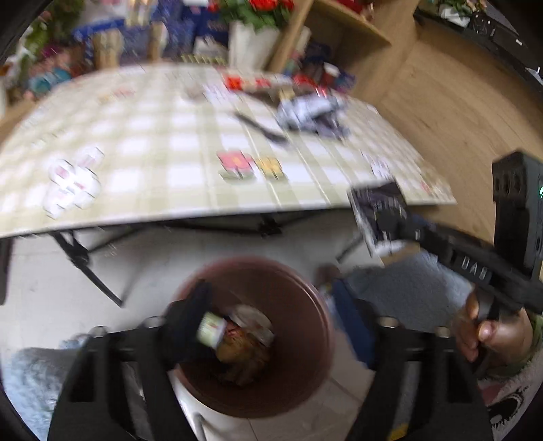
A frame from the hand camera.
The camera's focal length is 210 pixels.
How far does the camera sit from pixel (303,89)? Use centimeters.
Roughly 30.9 cm from the viewpoint.
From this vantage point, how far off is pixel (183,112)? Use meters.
It's 0.265 m away.
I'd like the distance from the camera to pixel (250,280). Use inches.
Roughly 14.9 in from the viewpoint.
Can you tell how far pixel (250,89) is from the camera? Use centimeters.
Its depth is about 35.5 cm.
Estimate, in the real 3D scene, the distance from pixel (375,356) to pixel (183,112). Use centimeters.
34.8 cm
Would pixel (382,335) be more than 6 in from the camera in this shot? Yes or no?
no
